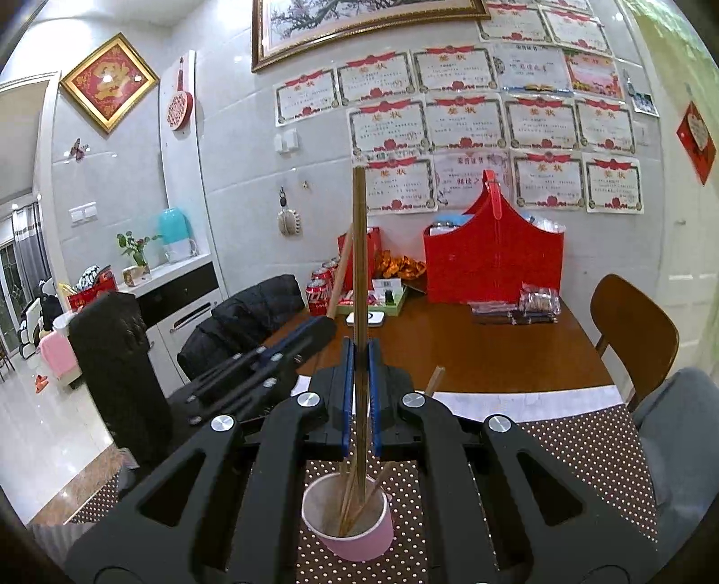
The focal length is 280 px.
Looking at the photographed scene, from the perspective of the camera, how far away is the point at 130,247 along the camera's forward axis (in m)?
0.988

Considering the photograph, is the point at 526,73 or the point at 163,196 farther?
the point at 163,196

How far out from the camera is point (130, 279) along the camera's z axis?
0.898m

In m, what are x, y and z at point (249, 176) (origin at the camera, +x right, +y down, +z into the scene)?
(-0.493, -0.446, 1.102)

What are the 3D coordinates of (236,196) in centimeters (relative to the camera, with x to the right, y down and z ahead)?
(-57.8, -37.8, 116.1)

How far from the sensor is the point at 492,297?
28.72 inches

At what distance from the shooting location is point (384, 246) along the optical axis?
1006 millimetres

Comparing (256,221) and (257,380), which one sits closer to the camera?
(257,380)

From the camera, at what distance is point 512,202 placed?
79.5 cm

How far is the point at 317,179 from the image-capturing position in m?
1.006

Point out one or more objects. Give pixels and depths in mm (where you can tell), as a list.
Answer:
- wooden chair (634, 328)
- pink paper cup (355, 535)
- darker wooden chopstick (358, 252)
- red basket (494, 265): 693 mm
- green tray (399, 303): 777 mm
- dotted mat (575, 454)

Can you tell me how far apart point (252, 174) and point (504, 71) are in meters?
1.079

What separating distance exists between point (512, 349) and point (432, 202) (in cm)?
55.9

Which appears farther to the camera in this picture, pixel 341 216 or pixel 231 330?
pixel 341 216

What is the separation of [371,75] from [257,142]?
21.66 inches

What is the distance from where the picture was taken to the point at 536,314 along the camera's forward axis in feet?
2.025

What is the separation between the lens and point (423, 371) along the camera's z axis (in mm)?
520

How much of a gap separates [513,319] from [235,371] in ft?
2.187
